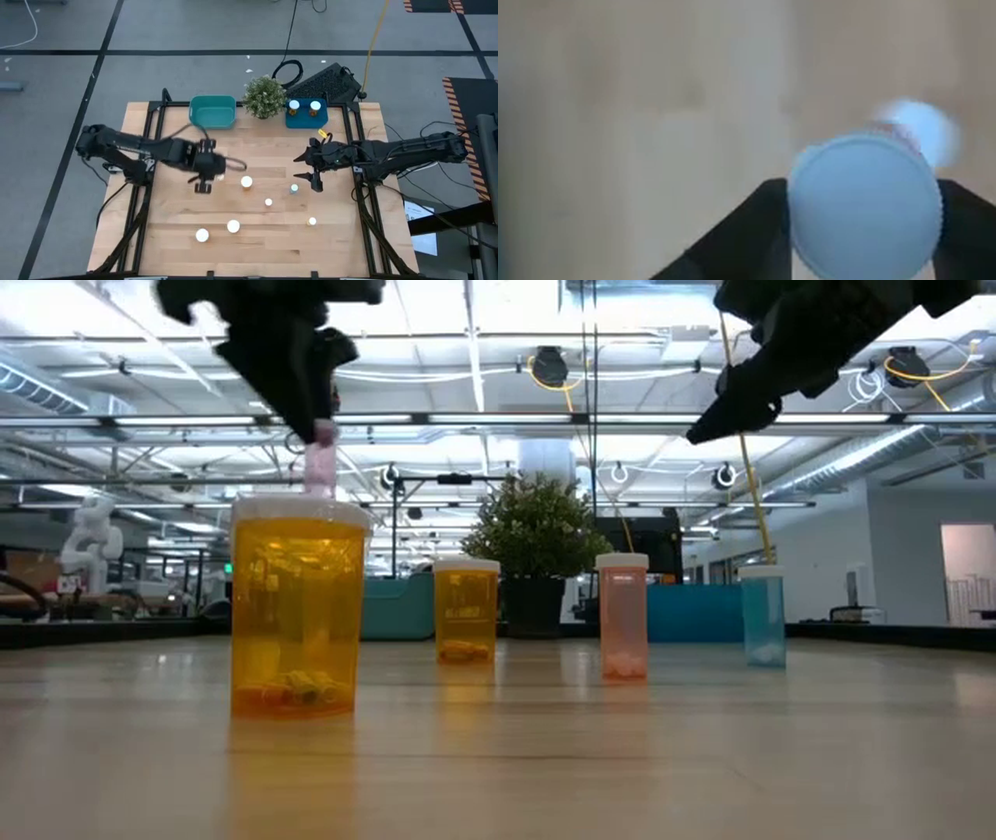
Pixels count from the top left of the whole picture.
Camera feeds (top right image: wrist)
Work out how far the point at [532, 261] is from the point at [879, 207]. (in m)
My estimate is 0.280 metres.
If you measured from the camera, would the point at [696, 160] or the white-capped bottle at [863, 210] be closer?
Should be the white-capped bottle at [863, 210].
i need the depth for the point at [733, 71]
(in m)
The point at [733, 71] sits about 0.283 metres away.
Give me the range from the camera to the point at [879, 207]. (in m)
Roughly 0.098 metres.
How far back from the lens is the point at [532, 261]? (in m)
I'd estimate 0.335 metres.
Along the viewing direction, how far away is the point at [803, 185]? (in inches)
4.0 inches.
